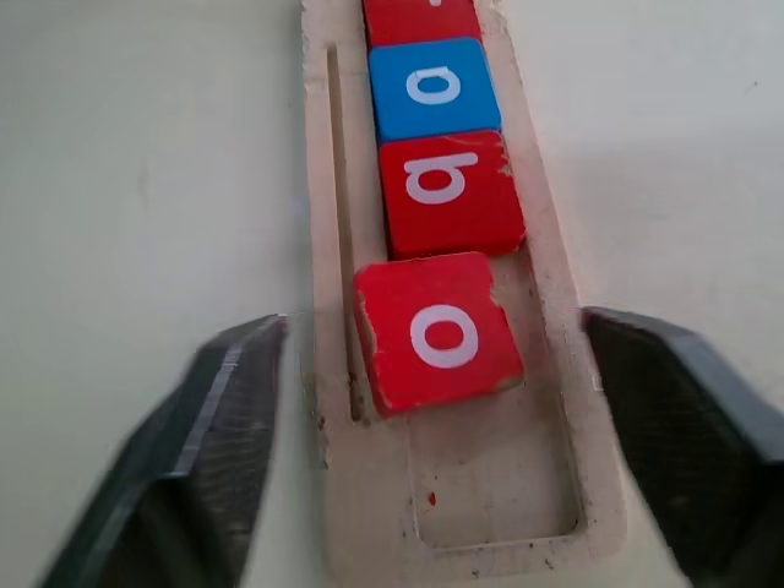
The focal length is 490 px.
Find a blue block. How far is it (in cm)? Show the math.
Pixel: (431, 86)
Edge pixels: (373, 95), (491, 83)
Size in pixels = √((491 − 373)² + (95 − 83)²) = 119 px
Real size ≈ 3.1 cm
Distance = focal length × real size ÷ size in pixels = 490 × 3.1 ÷ 119 = 12.8 cm
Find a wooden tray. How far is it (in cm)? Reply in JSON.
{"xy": [518, 464], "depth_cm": 10.0}
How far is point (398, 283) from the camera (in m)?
0.102
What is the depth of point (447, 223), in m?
0.111
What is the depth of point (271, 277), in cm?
11.9
